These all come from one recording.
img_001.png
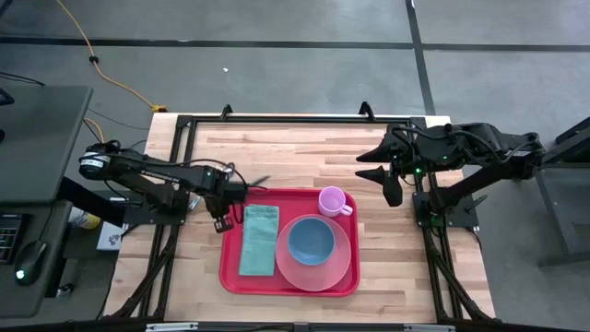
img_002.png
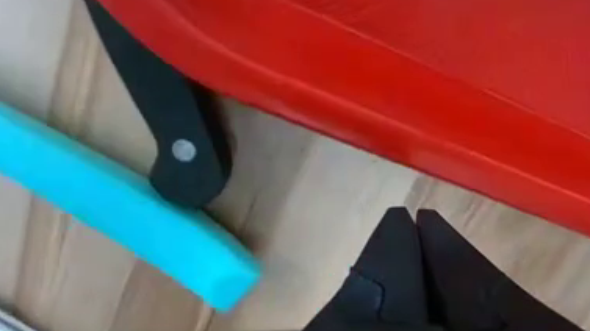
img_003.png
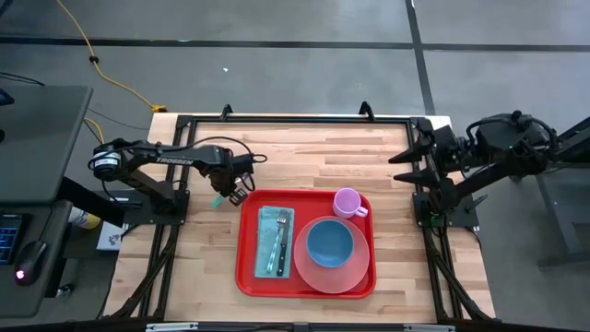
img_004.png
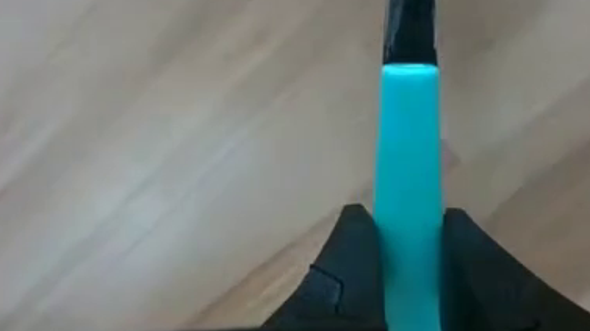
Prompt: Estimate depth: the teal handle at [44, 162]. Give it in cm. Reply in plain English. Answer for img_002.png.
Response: Maybe 13.8 cm.

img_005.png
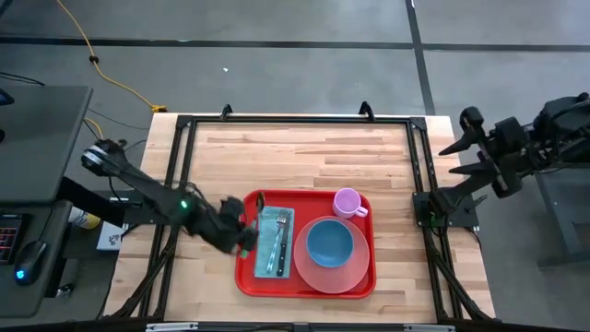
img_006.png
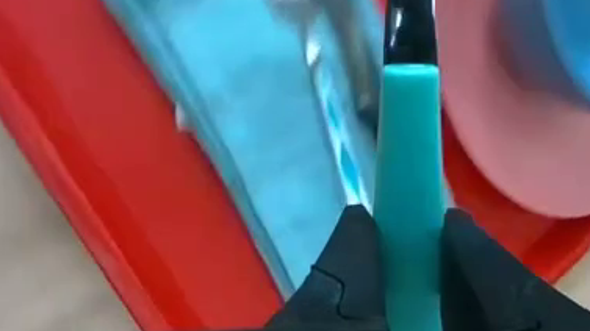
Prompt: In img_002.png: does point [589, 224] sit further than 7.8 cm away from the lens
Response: yes

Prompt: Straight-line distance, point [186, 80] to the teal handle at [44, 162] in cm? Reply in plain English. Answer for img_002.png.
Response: ~4.3 cm

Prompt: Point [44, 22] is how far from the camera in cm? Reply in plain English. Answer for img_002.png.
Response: 12.9 cm from the camera.

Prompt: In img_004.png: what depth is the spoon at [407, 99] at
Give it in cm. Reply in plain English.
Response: Around 8.6 cm.

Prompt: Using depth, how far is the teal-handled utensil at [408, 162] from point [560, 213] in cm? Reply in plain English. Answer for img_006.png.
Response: I get 28.2 cm.

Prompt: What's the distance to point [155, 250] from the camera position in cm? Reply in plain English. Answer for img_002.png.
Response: 14.8 cm, roughly.

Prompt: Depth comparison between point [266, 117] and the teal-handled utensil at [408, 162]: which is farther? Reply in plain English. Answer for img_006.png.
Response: point [266, 117]

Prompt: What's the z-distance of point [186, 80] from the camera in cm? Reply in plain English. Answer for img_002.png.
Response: The depth is 12.7 cm.

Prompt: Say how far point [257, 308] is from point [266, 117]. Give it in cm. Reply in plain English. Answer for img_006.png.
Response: Approximately 9.7 cm.

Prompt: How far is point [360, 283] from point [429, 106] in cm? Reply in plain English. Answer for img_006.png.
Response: I get 3.4 cm.

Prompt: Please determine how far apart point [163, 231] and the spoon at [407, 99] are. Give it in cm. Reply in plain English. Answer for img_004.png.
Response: roughly 8.1 cm

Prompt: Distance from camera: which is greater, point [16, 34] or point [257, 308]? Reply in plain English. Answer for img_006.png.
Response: Point [257, 308] is the farther one.

